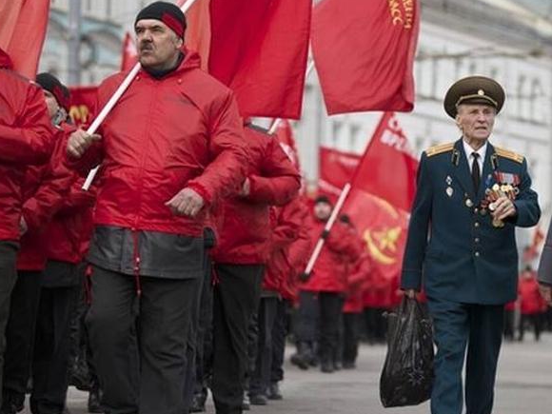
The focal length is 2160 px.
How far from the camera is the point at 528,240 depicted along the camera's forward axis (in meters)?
66.9

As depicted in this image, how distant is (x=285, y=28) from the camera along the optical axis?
13412 mm

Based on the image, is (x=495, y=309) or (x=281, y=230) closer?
(x=495, y=309)

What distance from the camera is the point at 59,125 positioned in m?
13.3

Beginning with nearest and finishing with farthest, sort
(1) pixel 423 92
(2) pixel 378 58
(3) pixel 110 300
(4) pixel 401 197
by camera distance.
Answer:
(3) pixel 110 300
(2) pixel 378 58
(4) pixel 401 197
(1) pixel 423 92

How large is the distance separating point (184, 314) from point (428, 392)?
5.36ft

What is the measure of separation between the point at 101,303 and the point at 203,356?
380 cm

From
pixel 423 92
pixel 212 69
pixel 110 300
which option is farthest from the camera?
pixel 423 92

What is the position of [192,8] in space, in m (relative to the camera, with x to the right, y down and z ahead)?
(-0.51, -1.21, 13.11)

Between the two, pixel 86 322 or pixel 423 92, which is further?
pixel 423 92

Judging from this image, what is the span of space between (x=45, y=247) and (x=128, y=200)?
233 cm

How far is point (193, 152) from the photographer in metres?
10.7

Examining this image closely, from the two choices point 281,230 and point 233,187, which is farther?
point 281,230

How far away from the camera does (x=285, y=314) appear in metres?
19.9

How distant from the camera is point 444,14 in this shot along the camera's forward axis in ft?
254

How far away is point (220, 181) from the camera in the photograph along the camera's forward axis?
10.3 metres

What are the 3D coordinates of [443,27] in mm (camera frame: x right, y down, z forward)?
(6014, -6477, 77563)

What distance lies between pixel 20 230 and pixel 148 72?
3.86 ft

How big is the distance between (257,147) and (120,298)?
348cm

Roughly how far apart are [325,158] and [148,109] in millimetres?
21529

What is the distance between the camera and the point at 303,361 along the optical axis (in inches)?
970

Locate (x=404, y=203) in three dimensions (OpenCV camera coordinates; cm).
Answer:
(168, -5, 2829)

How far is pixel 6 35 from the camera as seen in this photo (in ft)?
40.4
